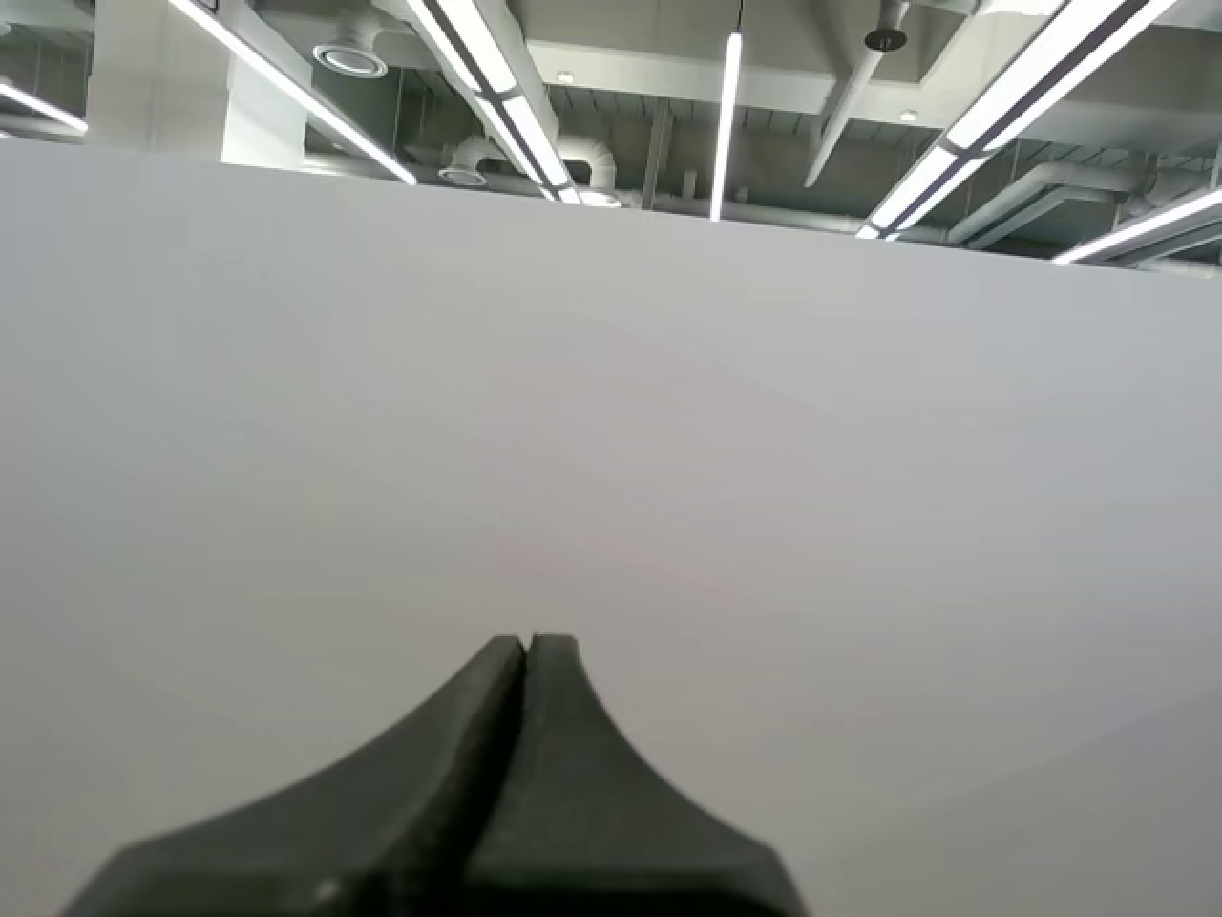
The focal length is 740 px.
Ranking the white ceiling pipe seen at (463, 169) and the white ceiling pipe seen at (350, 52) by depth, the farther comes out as the white ceiling pipe seen at (463, 169).
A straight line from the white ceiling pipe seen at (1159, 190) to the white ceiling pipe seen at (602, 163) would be 306.7 cm long.
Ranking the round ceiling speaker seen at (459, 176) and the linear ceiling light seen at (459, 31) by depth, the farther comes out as the round ceiling speaker.
